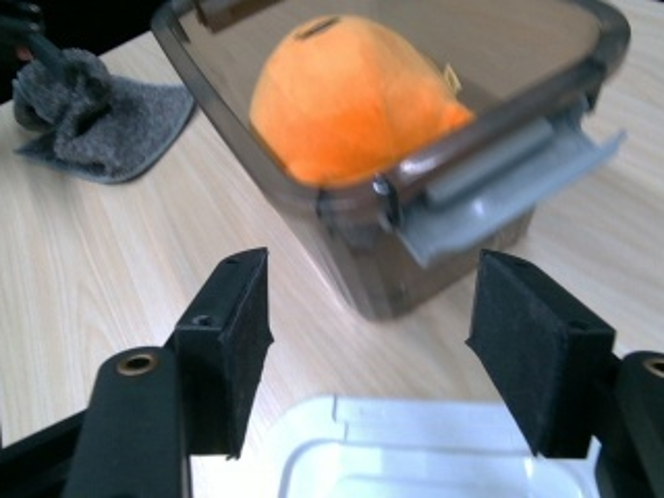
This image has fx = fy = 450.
| the surface at x=366, y=409 depth from viewpoint (centimeters) | 23 |
| estimated depth of the lid @ x=407, y=453 (centimeters) | 22 |
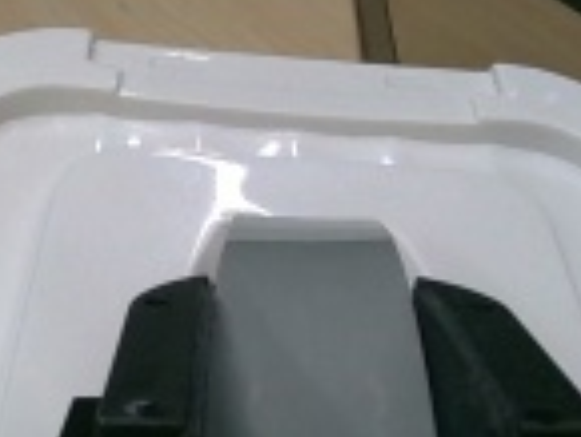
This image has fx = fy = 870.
| the surface at x=206, y=334 depth from viewpoint (centimeters) | 9 |
| estimated depth of the surface at x=530, y=414 (centimeters) | 8 |
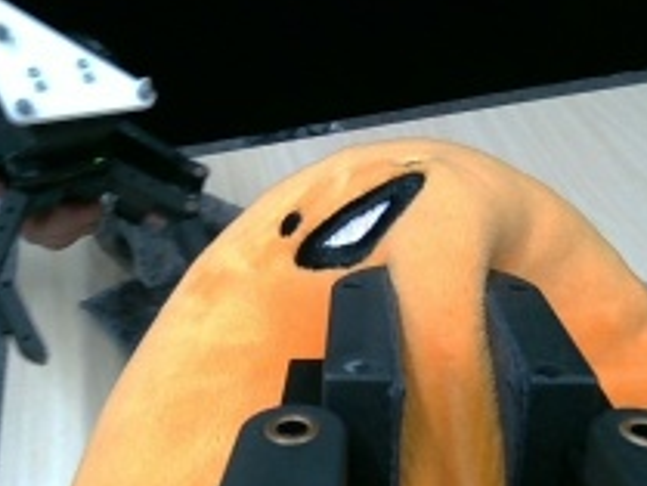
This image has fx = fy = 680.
| the plush @ x=481, y=230 depth from viewpoint (centimeters) | 11 |
| estimated depth of the surface at x=218, y=187 (centimeters) | 54 |
